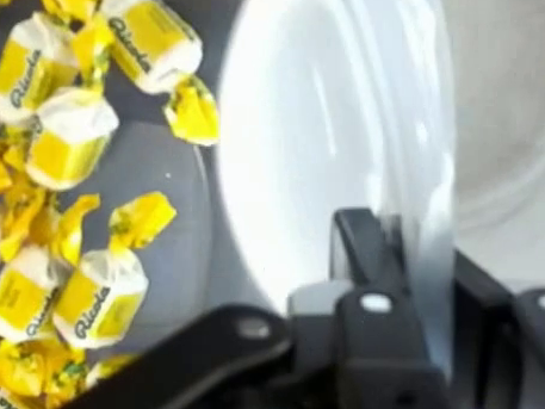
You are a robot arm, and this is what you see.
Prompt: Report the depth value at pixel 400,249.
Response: 6.3 in or so.

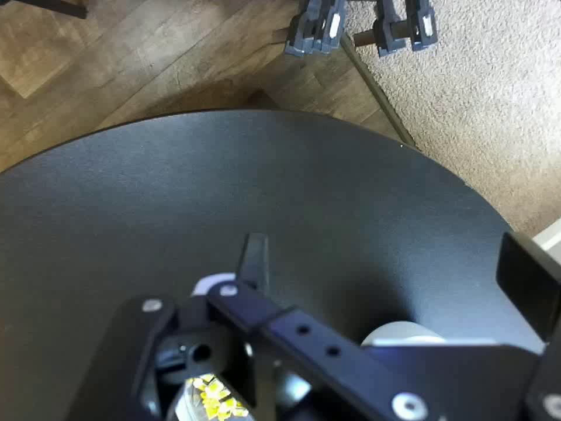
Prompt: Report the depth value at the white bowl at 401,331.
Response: 23.8 in or so.

